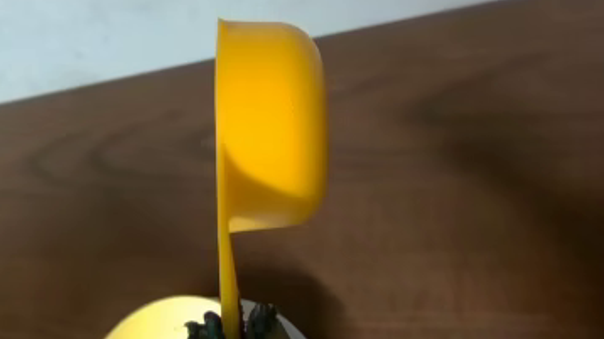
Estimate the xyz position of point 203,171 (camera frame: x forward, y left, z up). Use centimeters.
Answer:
(46.8, 8.6, -0.1)

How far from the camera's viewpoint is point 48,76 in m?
0.579

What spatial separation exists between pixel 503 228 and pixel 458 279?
0.044 metres

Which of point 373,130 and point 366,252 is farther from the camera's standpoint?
point 373,130

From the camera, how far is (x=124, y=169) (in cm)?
50.0

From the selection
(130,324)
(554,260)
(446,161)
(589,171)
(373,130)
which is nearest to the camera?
(130,324)

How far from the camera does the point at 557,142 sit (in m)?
0.391

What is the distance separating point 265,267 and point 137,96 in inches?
9.98

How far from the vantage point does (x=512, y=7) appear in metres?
0.467

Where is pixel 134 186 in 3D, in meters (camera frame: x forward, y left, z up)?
(0.483, 0.153, -0.015)

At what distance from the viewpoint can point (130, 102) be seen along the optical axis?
547mm

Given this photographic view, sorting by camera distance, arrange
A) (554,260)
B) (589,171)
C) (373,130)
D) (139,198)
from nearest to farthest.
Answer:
(554,260) < (589,171) < (373,130) < (139,198)

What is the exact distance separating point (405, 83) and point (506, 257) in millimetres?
163

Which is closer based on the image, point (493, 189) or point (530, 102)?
point (493, 189)

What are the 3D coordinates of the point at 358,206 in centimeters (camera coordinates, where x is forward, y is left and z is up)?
(40.6, -3.9, -2.7)

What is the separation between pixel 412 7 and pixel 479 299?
25.6cm

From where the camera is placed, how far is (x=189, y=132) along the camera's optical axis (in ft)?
1.635

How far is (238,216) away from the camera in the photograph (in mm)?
117

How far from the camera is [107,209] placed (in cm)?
47.7

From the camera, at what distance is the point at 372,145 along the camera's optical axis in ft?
1.416

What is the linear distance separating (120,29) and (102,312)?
0.887 ft

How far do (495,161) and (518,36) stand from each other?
11.5cm

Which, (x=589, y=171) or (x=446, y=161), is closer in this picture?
(x=589, y=171)
